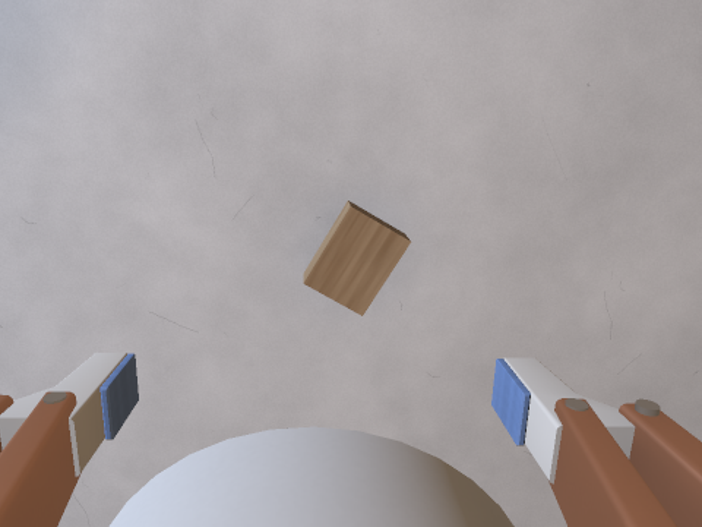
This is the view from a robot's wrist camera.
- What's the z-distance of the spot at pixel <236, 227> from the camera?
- 214 millimetres.
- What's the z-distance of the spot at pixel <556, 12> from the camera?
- 200 millimetres.
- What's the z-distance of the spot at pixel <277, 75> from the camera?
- 198 millimetres.
